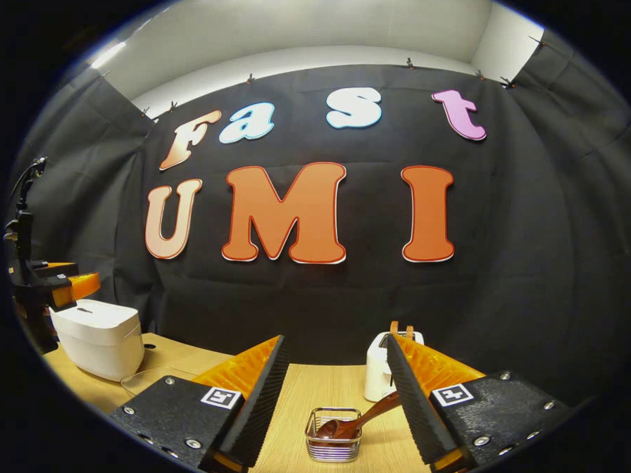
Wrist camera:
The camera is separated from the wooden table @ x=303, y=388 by 44.2 cm.
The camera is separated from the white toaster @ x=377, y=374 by 35.6 cm.
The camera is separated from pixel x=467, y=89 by 63.9 cm.
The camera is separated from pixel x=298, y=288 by 58.4 cm.
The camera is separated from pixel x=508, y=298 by 44.6 cm.
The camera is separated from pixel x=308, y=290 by 58.1 cm.
